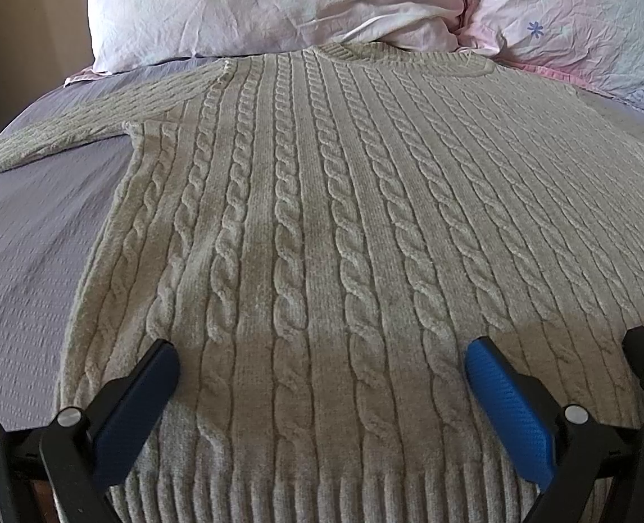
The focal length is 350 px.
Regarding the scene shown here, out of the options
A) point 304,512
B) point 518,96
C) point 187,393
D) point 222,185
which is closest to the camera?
point 304,512

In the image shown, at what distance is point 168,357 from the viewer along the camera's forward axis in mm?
99

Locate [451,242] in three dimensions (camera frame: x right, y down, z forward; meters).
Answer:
(0.058, -0.008, 0.146)

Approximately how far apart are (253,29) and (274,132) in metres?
0.23

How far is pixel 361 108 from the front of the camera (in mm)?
238

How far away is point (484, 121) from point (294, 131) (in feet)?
0.49

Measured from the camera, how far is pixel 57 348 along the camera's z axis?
0.11 meters

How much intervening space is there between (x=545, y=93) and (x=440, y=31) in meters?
0.15

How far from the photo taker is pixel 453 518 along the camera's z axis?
2.90 inches

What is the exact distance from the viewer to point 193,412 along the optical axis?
9.6 cm

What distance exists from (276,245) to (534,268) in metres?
0.12

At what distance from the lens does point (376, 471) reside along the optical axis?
0.281 feet

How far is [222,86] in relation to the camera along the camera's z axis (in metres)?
0.27

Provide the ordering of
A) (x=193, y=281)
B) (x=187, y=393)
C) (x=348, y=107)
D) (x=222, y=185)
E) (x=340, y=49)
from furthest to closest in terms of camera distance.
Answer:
(x=340, y=49), (x=348, y=107), (x=222, y=185), (x=193, y=281), (x=187, y=393)

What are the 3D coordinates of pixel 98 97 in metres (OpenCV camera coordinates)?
(-0.269, -0.196, 0.316)

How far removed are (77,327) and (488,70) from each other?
0.44 metres

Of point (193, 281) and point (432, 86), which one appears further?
point (432, 86)

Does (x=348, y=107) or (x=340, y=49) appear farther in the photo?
(x=340, y=49)

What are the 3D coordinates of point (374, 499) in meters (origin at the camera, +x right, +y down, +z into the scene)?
(0.015, 0.067, 0.080)

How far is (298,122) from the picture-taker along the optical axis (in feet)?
0.73

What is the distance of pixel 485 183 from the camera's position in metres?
0.18

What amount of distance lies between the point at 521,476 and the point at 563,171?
210mm

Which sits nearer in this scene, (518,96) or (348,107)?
(348,107)
